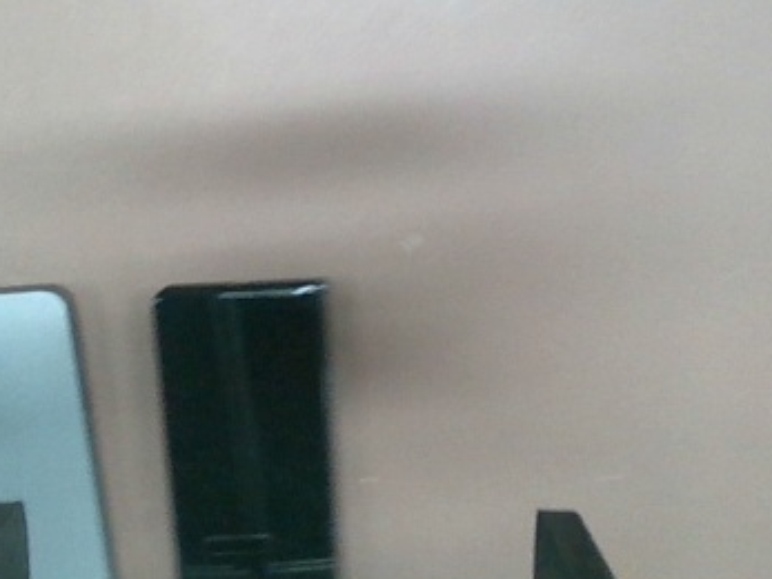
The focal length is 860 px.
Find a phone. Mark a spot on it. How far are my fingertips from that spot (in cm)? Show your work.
Where the fingertips would meet: at (291, 528), depth ≈ 16.4 cm
Phone: at (279, 553), depth ≈ 37.0 cm
Forward = object depth - fingertip depth = 37.0 - 16.4 = 20.6 cm
Right of the fingertips ≈ -1.9 cm
Down from the fingertips ≈ 8.6 cm
Total distance = √(forward² + right² + down²) = √(20.6² + (-1.9)² + 8.6²) = 22.4 cm
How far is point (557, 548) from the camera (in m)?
0.131
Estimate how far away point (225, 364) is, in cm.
35.2
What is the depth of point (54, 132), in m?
0.344
